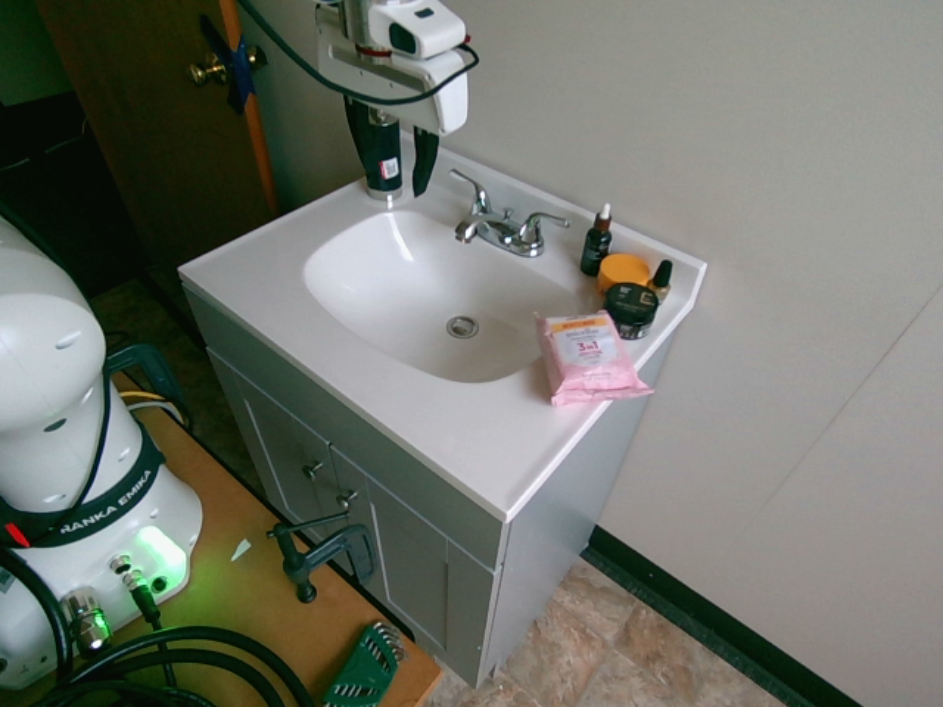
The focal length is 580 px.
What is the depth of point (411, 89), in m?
0.60
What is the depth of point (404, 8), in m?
0.55
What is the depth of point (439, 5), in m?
0.58
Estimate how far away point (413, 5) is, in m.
0.56
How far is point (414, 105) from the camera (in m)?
0.61
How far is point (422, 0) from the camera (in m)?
0.56
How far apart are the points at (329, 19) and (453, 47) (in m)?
0.16
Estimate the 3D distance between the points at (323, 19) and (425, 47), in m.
0.16
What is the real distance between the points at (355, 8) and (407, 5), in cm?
5.0
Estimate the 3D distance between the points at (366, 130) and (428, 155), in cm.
9.7
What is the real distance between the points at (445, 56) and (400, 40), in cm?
4.6
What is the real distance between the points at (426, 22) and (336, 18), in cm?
13.6
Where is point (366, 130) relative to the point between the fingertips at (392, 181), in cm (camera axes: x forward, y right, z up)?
-2.4, -2.9, 5.5
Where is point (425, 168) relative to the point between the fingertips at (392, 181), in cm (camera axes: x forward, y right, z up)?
-5.0, 4.5, 0.1
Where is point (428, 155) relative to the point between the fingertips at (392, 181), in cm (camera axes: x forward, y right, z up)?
-6.3, 4.9, 1.2
